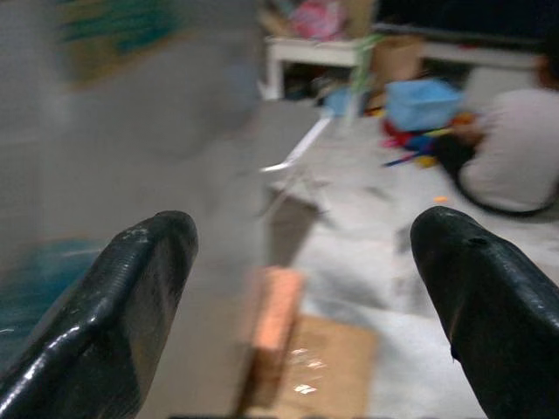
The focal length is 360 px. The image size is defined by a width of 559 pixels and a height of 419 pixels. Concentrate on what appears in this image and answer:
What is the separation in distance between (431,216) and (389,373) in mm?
898

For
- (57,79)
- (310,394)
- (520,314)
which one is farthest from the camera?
(310,394)

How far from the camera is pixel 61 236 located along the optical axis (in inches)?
6.95

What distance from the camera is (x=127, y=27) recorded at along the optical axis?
0.198 meters

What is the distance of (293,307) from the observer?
0.810m

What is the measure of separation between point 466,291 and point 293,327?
2.916ft

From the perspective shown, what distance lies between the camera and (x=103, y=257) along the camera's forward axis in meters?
0.069

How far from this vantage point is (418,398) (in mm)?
829

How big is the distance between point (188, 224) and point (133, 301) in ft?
0.119

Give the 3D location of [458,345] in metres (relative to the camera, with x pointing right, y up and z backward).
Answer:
(0.039, -0.030, -0.078)

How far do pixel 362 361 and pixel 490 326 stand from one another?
35.75 inches

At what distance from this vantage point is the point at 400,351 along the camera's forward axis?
0.907 metres

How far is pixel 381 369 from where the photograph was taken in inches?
34.40

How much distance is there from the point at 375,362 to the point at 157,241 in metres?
0.930

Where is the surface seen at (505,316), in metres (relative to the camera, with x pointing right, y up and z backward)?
(0.041, -0.019, -0.064)

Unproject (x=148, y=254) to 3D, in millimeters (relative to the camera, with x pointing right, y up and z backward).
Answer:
(-27, -9, -71)

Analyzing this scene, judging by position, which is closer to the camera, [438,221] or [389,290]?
[438,221]

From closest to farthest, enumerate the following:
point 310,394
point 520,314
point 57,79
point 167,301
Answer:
point 520,314, point 167,301, point 57,79, point 310,394

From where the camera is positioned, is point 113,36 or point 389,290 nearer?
point 113,36

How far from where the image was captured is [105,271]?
2.56 inches

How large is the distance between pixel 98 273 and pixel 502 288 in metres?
0.074

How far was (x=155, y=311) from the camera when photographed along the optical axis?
0.074 meters

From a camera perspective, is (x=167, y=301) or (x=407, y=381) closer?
(x=167, y=301)
